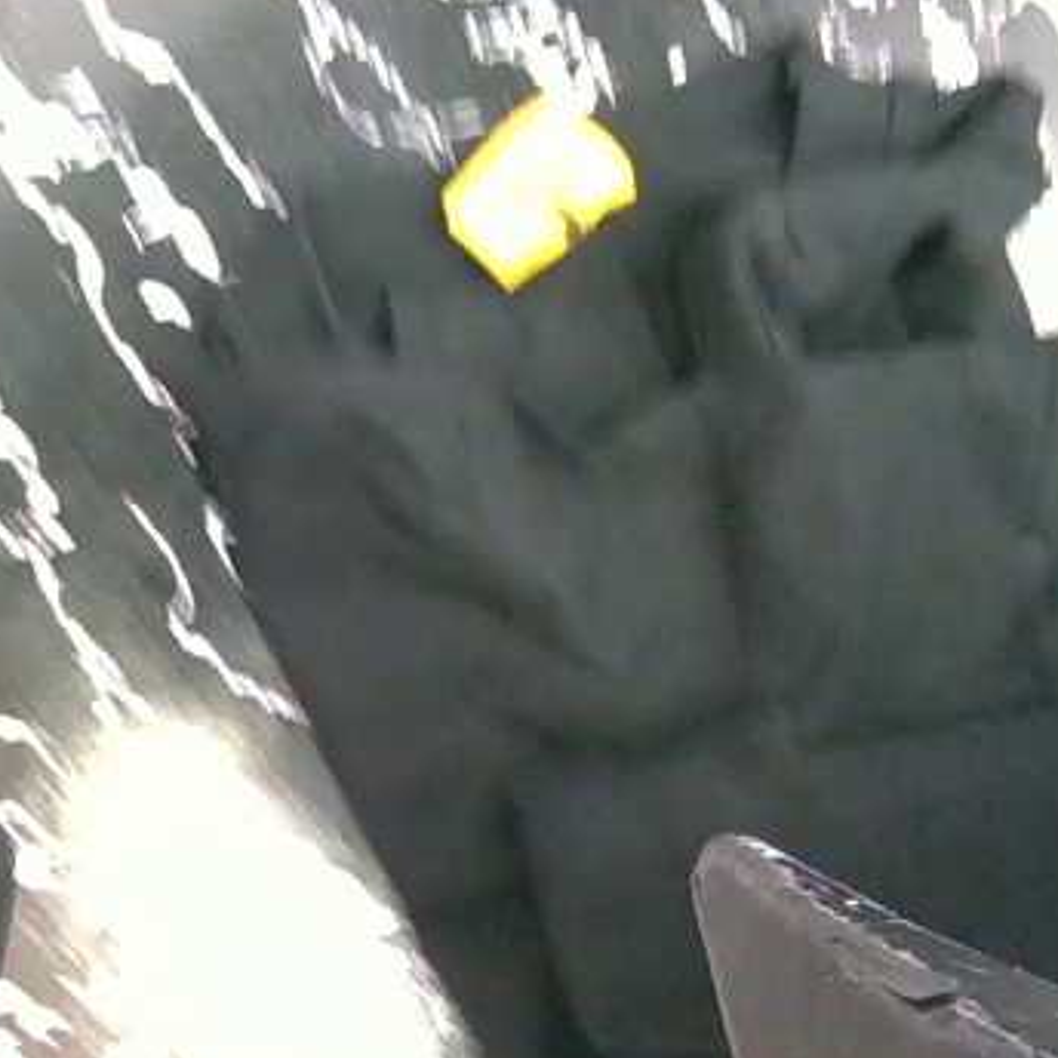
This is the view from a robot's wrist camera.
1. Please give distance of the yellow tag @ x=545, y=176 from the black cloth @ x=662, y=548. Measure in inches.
approximately 4.5 in
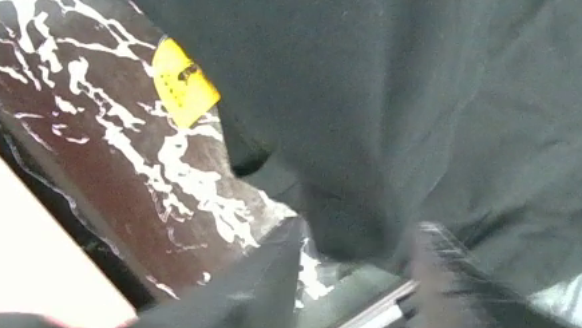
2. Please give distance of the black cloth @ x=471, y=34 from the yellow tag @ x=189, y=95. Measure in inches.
approximately 6.9 in
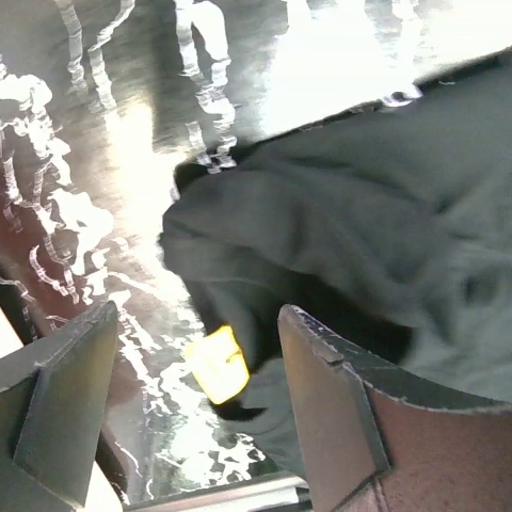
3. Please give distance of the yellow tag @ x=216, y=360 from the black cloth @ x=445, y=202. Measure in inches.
approximately 6.8 in
